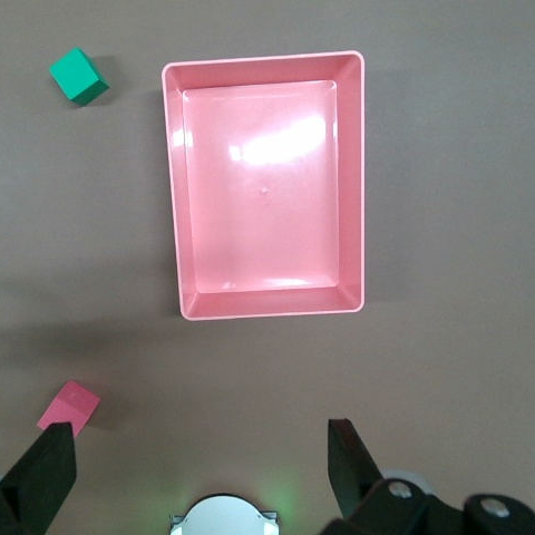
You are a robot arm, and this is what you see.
Input: Hey, quick one: which is bigger in the real world, the green cube at pixel [75, 71] or the glossy pink rectangular plastic tray at pixel [265, 130]?
Output: glossy pink rectangular plastic tray
Input: The glossy pink rectangular plastic tray at pixel [265, 130] doesn't move. Which way, right or left, does the pink cube at pixel [75, 404] need to travel in the image to reach it?
Output: right
Input: To get to the green cube at pixel [75, 71] in this view, which way must the glossy pink rectangular plastic tray at pixel [265, 130] slide, left or right?
Output: left
Input: Which direction in the image, down or up, should the glossy pink rectangular plastic tray at pixel [265, 130] be moved toward the pink cube at pixel [75, 404]?
Output: down
Input: To bring the pink cube at pixel [75, 404] over to the green cube at pixel [75, 71], does the robot need to move it down or up in the image?
Output: up
